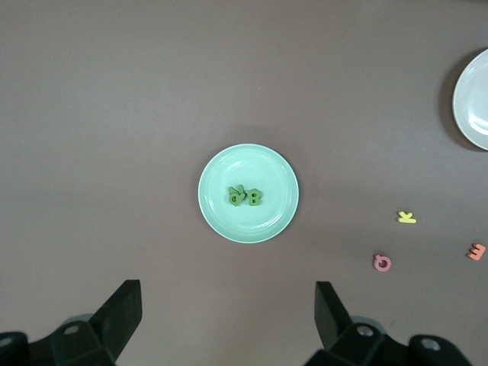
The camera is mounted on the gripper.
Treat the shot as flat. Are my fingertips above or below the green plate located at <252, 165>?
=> below
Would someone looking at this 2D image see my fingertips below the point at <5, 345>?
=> no
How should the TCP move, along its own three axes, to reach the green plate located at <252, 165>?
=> right: 2.1 cm / up: 6.5 cm / forward: 44.4 cm
